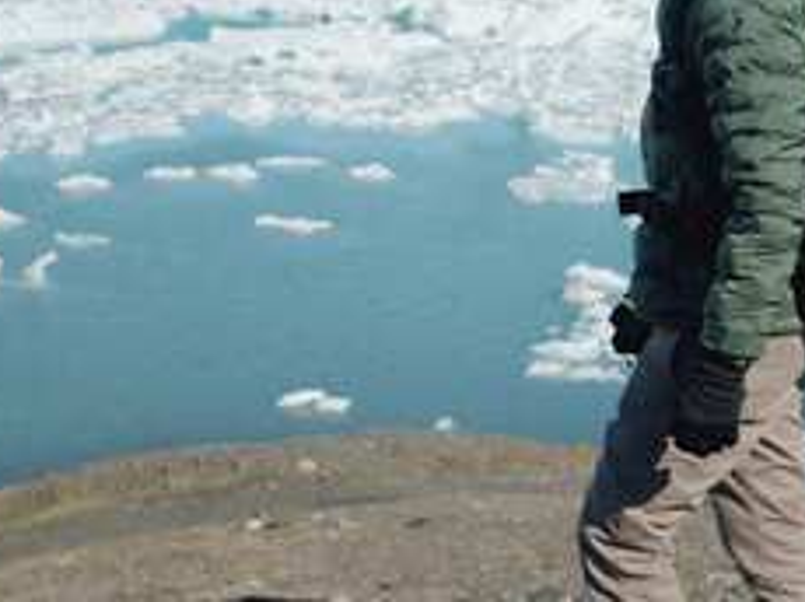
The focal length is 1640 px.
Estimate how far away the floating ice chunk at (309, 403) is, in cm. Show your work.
Opposite edges: (276, 400), (352, 403)
True span ≈ 32.5 cm
Span in the image = sqrt((352 - 276)^2 + (403 - 400)^2) = 76 px
Depth = focal length * true span / span in the image = 1640 * 32.5 / 76 = 701.3 cm
